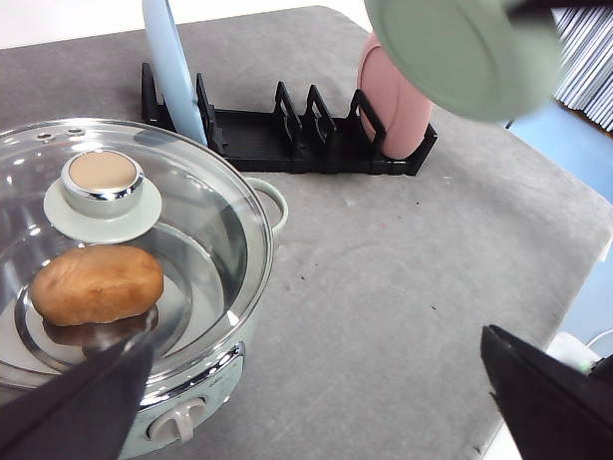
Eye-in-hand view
which of the black rack at 291,142 and pixel 448,417 does the camera see from farther away The black rack at 291,142.
How long would a straight line from the pink plate at 391,107 to the blue plate at 171,62 be? Roughly is fine. Roughly 29 centimetres.
Estimate the camera's range to the blue plate at 171,62. Roughly is fine. Maybe 47 centimetres.
Is the potato at 97,283 further back in the scene than pixel 397,228? No
Identify the one closer to the camera: pixel 549,218 or pixel 431,275. The closer one is pixel 431,275.
